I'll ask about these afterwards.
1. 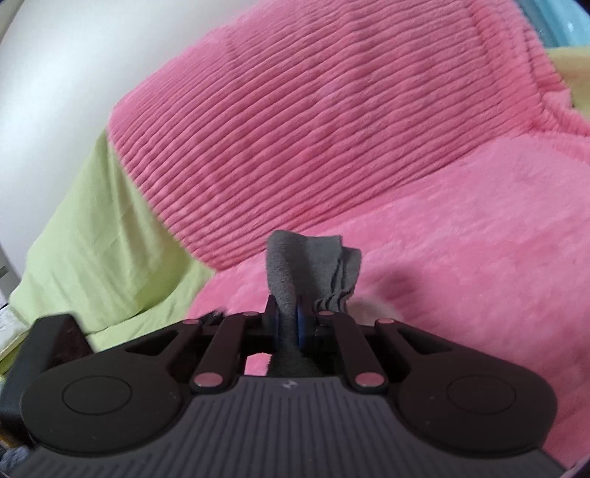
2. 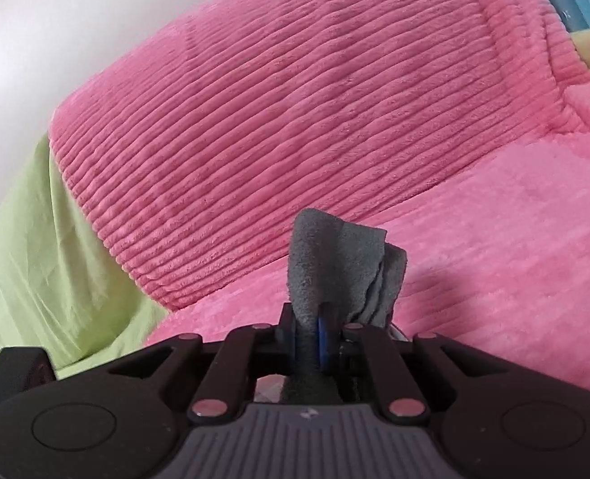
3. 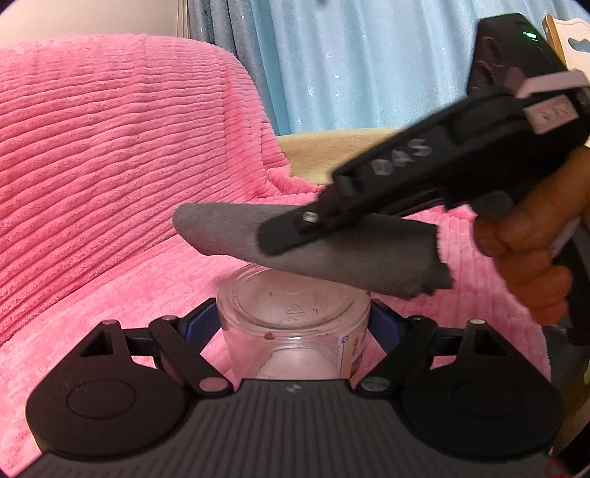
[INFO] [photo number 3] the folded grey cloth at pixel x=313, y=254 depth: 0.144 m.
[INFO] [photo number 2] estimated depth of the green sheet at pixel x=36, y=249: 0.572 m.
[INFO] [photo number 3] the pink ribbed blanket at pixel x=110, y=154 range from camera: 0.324 m.
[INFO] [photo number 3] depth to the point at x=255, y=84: 0.692 m.
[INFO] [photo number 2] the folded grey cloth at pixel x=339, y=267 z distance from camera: 0.157 m.
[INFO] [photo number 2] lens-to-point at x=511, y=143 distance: 0.414 m.
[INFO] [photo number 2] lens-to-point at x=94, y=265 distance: 0.557 m.
